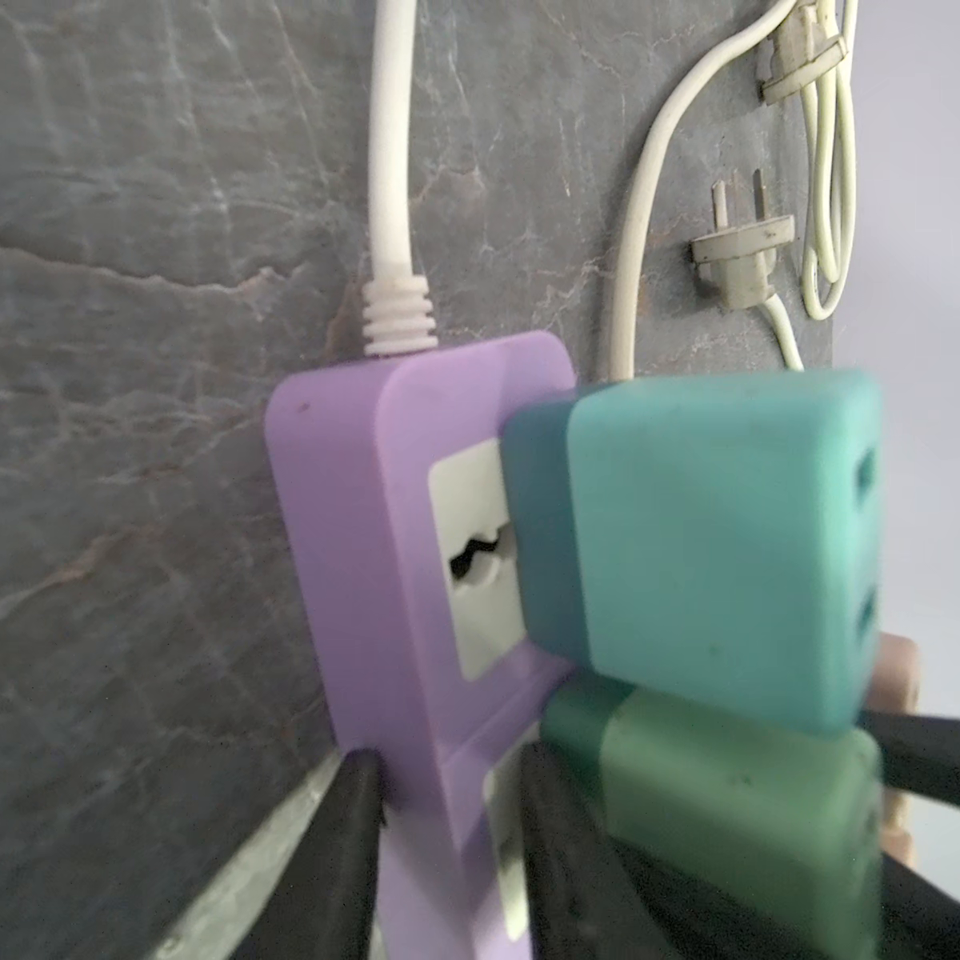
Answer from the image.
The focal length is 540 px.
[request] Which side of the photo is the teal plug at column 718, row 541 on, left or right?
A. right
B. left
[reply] A
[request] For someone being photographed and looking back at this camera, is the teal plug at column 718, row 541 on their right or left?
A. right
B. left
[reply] B
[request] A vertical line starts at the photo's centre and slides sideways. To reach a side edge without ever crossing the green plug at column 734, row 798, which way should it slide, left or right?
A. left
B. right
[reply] A
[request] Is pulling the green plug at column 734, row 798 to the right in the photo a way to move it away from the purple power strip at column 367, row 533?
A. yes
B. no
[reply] A
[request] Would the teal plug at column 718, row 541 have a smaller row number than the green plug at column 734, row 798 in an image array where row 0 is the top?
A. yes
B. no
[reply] A
